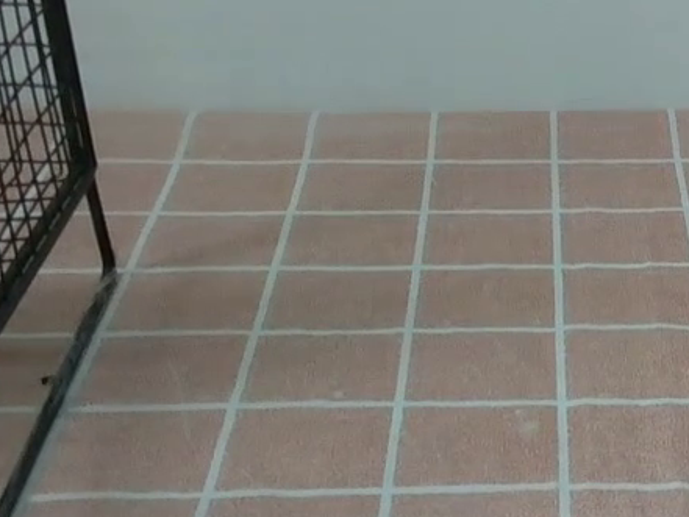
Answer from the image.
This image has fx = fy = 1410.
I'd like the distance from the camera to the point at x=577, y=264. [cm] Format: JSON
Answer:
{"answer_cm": 50.4}
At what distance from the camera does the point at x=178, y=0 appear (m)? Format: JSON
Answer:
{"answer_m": 0.607}
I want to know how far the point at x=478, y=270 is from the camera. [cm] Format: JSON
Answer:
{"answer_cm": 50.4}
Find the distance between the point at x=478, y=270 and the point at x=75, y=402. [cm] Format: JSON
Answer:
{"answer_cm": 14.4}
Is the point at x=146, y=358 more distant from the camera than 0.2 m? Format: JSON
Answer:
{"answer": true}
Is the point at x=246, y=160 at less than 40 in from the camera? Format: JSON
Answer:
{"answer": true}
